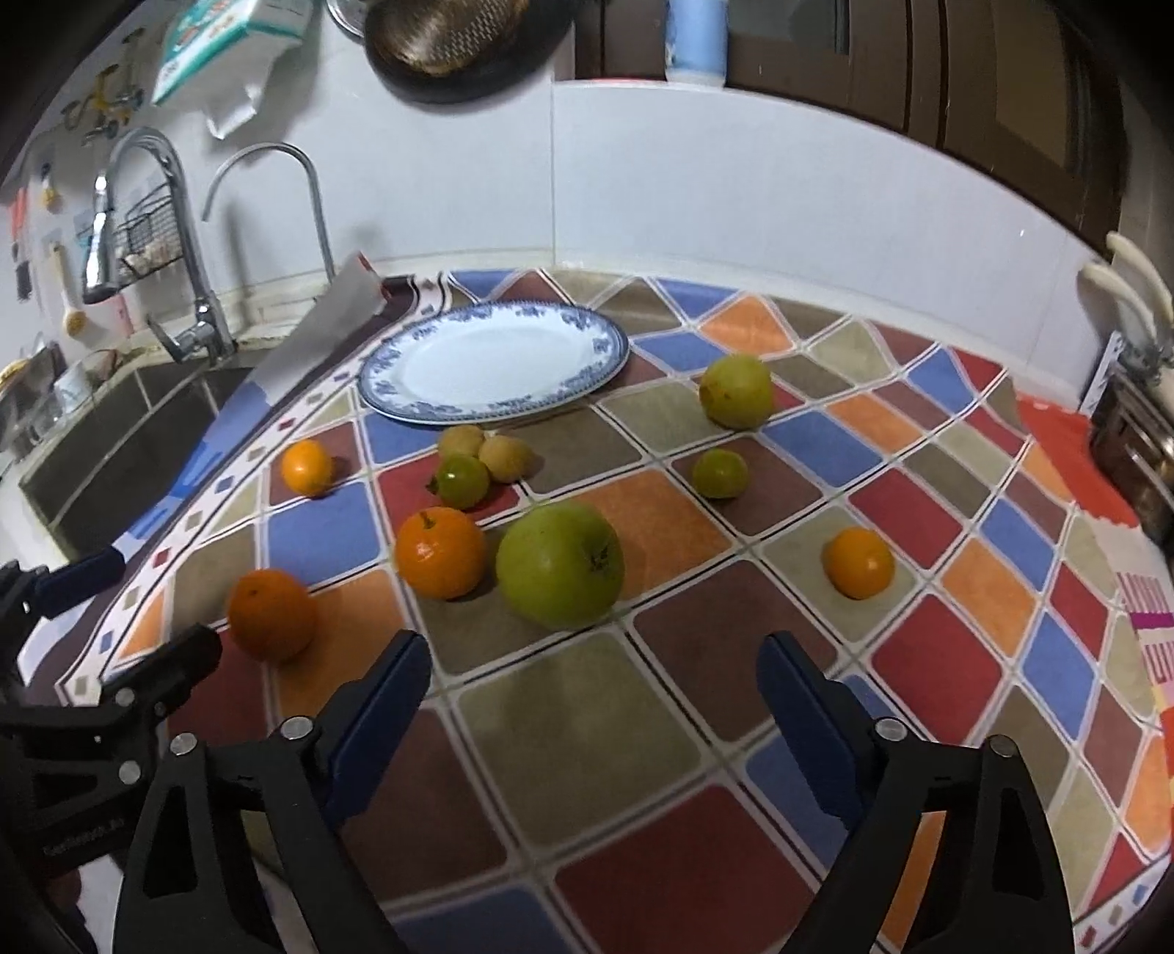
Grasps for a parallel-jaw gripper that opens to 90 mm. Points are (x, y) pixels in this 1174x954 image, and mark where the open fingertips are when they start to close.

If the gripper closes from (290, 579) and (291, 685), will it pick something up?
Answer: Yes

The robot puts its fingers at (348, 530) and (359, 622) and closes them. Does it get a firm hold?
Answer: No

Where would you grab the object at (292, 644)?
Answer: [[239, 678], [327, 583]]

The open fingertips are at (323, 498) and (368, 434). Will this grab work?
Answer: No

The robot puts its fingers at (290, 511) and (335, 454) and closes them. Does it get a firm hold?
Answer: Yes

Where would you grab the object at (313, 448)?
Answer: [[288, 524], [335, 444]]

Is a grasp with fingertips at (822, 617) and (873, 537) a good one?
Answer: Yes

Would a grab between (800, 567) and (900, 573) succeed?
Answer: Yes

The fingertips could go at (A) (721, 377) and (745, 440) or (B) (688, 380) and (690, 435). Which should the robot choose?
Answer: A

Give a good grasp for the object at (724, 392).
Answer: [[678, 397], [787, 413]]

